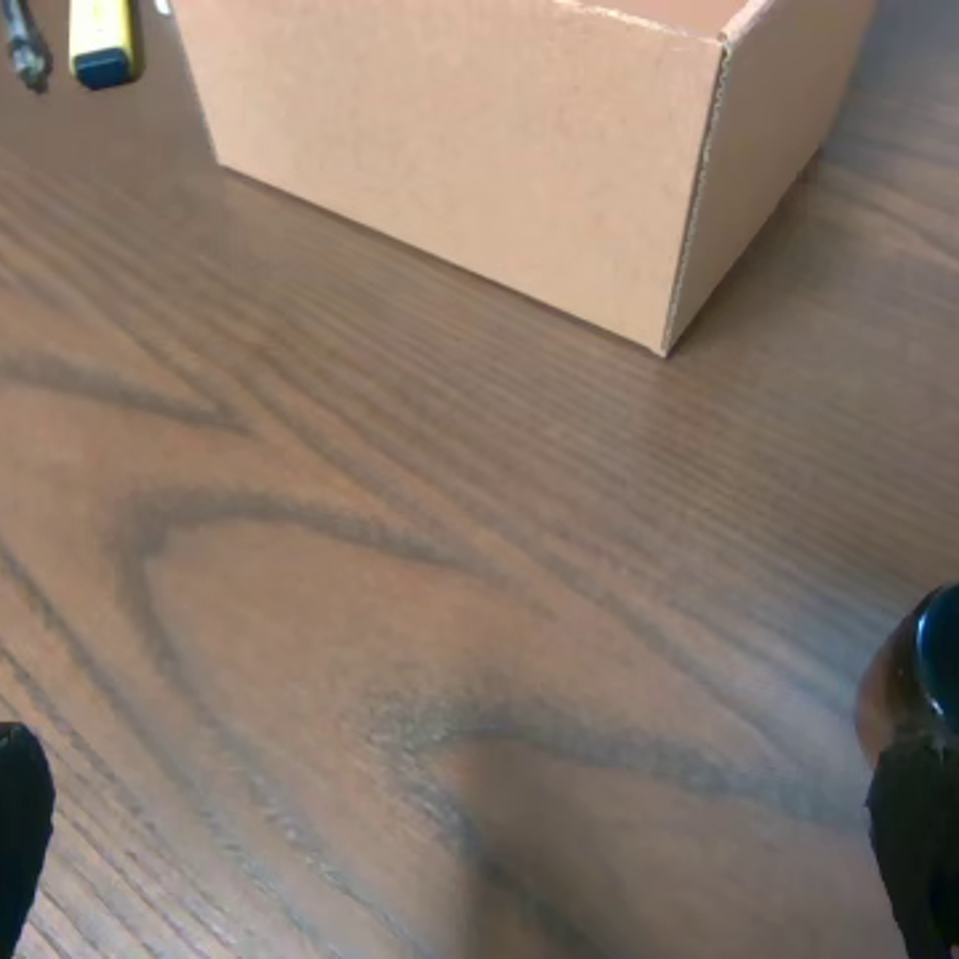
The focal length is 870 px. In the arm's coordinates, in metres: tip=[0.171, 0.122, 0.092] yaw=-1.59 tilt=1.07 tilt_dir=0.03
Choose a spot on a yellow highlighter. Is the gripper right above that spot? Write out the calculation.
Yellow highlighter: at (115, 57)
Where the gripper would land: (485, 941)
Offset right in the image ≈ -0.151 m
Offset up in the image ≈ 0.329 m
Image right, in the arm's axes = (cos(yaw), sin(yaw)) = (cos(-1.59), sin(-1.59)) = (-0.019, -1.000)
Image up, in the arm's axes = (-sin(yaw), cos(yaw)) = (1.000, -0.019)
Move = offset right × image right + offset up × image up = -0.151 × (-0.019, -1.000) + 0.329 × (1.000, -0.019) = (0.332, 0.145) m
New position = tip + move = (0.171, 0.122) + (0.332, 0.145) = (0.503, 0.267) m
Distance to move = √(0.332² + 0.145²) = 0.362 m
Lined up (within 0.02 m)? 0.362 ≥ 0.02, so no
